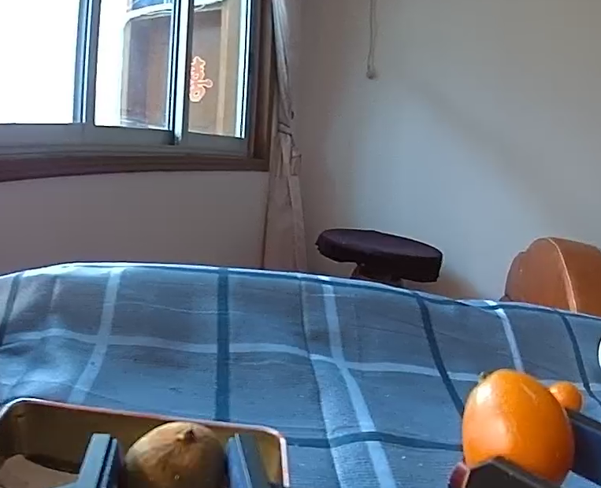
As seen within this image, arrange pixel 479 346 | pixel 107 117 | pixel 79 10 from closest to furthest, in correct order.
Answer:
1. pixel 479 346
2. pixel 79 10
3. pixel 107 117

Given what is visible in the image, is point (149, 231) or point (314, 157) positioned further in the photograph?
point (314, 157)

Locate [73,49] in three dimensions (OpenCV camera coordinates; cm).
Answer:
(-66.4, -64.8, 131.9)

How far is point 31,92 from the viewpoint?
3.946 feet

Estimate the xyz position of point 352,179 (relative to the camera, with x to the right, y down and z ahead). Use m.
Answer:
(0.296, -0.361, 2.657)

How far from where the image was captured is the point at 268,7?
2288mm

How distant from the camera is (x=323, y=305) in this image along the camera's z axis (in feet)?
1.501

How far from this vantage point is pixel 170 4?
1.748 metres

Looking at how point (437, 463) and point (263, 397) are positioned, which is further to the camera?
point (263, 397)

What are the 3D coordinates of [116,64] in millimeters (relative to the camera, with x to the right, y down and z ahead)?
(-601, -655, 1533)

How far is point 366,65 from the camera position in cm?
254.5

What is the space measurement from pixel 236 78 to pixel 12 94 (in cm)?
131.7

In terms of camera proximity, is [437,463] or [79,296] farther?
[79,296]

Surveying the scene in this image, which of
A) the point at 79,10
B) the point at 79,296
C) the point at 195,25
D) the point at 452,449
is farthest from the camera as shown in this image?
the point at 195,25

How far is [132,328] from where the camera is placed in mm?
388

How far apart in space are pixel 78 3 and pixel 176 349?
138.9cm

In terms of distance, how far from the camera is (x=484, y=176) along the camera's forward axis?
2.414 m

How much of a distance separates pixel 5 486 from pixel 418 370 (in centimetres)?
34.5

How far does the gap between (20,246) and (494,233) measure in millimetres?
2209

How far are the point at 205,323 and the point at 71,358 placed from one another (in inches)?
4.72

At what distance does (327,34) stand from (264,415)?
261.8 cm

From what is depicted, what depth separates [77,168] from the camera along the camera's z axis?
4.213 feet

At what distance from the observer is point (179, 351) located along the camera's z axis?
0.380 m
